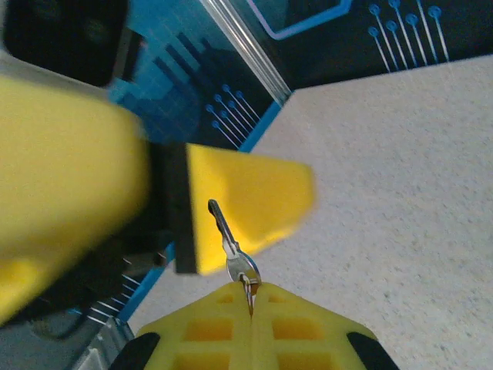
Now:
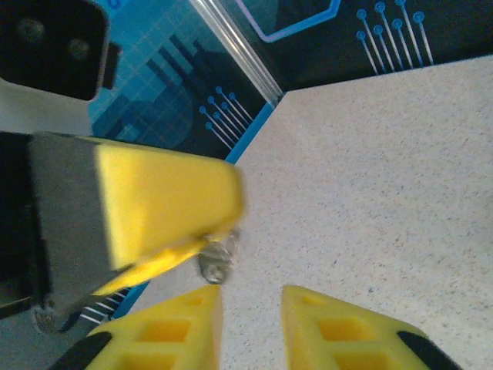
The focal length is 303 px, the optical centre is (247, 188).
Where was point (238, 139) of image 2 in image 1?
[245, 138]
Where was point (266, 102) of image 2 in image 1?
[274, 101]
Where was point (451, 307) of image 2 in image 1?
[475, 315]
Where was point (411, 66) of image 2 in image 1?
[426, 63]
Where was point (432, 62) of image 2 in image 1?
[448, 59]
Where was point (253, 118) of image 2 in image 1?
[260, 117]
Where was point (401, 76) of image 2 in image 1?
[415, 74]
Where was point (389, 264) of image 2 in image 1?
[406, 268]
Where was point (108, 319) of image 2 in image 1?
[113, 320]
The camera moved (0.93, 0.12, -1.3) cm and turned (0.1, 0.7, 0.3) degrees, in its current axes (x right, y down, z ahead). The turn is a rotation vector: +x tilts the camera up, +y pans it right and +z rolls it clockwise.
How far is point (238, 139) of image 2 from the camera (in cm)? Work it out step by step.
Same point in image 1: (245, 138)
Lens distortion: small
Corrected for the turn = (245, 138) rotated by (-0.1, -0.7, -0.3) degrees = (241, 139)
Disparity in x = 241 - 238 = 3 px, too small to triangulate
Depth ≈ 86.5 cm
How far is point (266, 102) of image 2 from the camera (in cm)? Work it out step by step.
Same point in image 1: (274, 101)
Lens distortion: small
Corrected for the turn = (274, 101) rotated by (-0.1, -0.7, -0.3) degrees = (270, 102)
Disparity in x = 270 - 266 = 4 px, too small to triangulate
Depth ≈ 90.7 cm
